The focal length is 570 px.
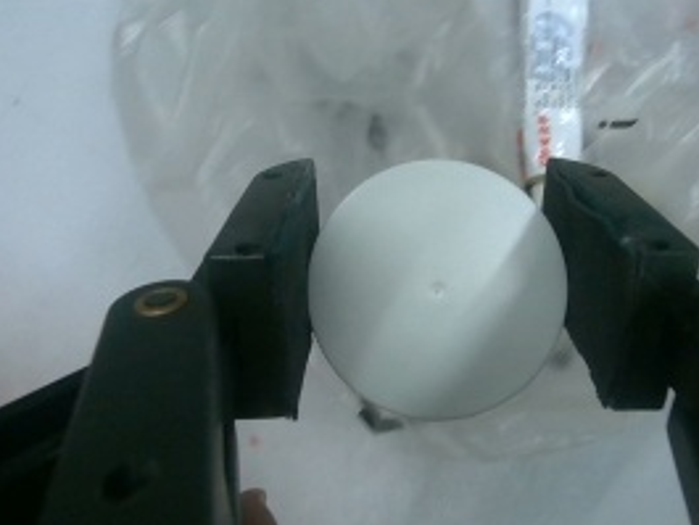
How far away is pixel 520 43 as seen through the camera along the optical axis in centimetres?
22.3

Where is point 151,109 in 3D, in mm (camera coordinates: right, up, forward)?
(-81, 64, 243)

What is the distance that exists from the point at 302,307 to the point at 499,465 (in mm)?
162

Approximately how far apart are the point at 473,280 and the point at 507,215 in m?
0.011

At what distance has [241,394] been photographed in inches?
3.22

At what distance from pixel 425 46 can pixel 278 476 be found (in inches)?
7.15

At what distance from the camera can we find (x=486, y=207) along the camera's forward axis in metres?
0.082

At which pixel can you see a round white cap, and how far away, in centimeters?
(439, 288), 8.0 centimeters

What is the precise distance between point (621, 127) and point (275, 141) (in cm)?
13.6

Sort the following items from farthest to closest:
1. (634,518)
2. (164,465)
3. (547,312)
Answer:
(634,518) → (547,312) → (164,465)

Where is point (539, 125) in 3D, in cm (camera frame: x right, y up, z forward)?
(7.3, 5.3, 21.2)

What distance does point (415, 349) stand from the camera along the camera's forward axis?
3.19 inches

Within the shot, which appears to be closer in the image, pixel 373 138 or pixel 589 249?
pixel 589 249

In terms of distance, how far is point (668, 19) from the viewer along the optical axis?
0.716ft

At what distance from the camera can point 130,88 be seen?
0.245 metres

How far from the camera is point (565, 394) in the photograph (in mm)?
218

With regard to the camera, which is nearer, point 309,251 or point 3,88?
point 309,251

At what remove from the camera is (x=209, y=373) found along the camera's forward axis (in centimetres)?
6.3

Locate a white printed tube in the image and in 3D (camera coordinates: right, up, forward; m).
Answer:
(552,46), at (0.081, 0.086, 0.218)
